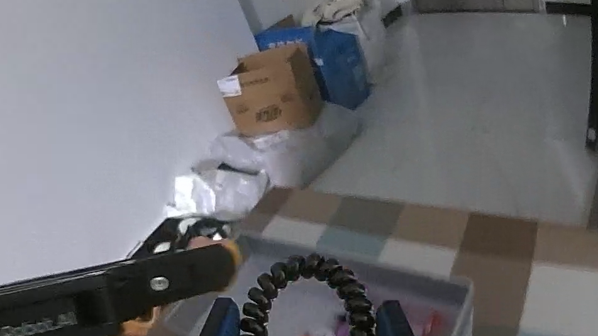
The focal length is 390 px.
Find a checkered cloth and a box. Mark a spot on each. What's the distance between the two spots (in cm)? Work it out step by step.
Checkered cloth: at (593, 315), depth ≈ 20.8 cm
Box: at (272, 94), depth ≈ 112.3 cm
Difference across the image ≈ 51.8 cm
Depth difference = 112.3 - 20.8 = 91.5 cm
Total distance = √(difference across the image² + depth difference²) = √(51.8² + 91.5²) = 105.1 cm
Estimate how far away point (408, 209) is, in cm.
35.3
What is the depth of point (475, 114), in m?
1.198
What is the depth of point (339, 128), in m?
1.206
